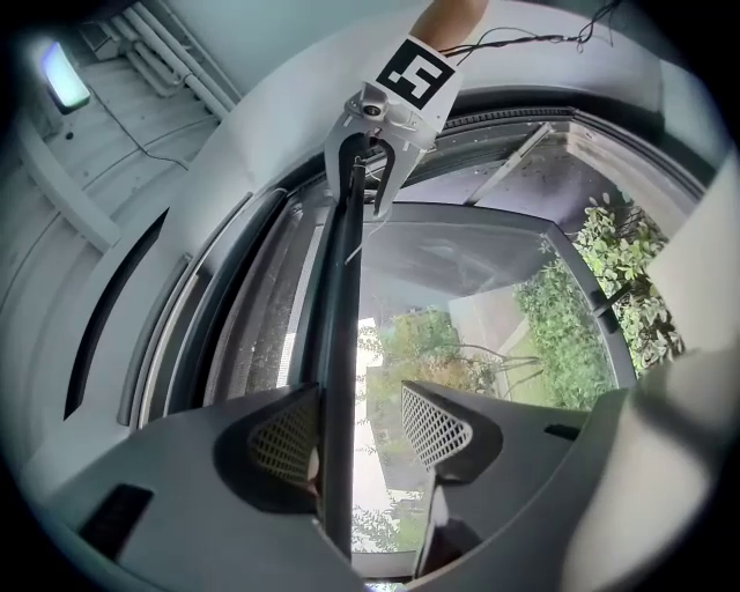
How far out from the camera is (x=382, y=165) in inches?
13.14

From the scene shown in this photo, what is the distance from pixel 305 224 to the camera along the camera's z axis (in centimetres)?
38.7

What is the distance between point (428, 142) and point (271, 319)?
1.019 feet

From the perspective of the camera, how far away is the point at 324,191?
1.227 feet

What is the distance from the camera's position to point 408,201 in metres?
0.412

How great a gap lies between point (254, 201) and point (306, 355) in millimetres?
534

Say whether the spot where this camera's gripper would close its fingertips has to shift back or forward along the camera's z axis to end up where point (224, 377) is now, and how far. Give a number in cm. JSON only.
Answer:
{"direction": "forward", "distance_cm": 4.7}

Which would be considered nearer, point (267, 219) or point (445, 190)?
point (267, 219)

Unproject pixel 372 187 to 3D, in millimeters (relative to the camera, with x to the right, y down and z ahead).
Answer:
(13, -272, 395)

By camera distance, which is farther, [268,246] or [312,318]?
[268,246]

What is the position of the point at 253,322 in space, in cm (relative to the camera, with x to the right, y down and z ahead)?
(-15.7, 3.6, 21.5)

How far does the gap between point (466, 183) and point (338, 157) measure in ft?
1.233

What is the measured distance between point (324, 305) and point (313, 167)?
40.8 centimetres

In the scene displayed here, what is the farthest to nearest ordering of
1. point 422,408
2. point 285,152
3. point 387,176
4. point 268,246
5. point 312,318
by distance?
point 285,152 → point 268,246 → point 387,176 → point 312,318 → point 422,408

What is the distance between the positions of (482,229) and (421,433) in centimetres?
52.4

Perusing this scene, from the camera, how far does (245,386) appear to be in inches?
6.93

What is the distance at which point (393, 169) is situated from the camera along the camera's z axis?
0.175 meters

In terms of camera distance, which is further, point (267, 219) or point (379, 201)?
point (267, 219)

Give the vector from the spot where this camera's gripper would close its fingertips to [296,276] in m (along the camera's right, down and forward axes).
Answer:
(-0.143, -0.090, 0.208)

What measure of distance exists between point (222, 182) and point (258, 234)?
34.0 centimetres

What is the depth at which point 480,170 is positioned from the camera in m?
0.340

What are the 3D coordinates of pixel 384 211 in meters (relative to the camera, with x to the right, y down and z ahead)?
(0.021, -0.108, 0.207)

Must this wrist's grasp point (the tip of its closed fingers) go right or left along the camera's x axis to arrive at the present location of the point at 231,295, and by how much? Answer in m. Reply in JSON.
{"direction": "left", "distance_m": 0.196}

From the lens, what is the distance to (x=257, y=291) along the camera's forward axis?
0.760 feet

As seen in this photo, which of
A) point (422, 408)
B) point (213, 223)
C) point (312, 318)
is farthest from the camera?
point (213, 223)

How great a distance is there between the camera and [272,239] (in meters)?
0.284

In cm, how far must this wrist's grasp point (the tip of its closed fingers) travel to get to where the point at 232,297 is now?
22.2
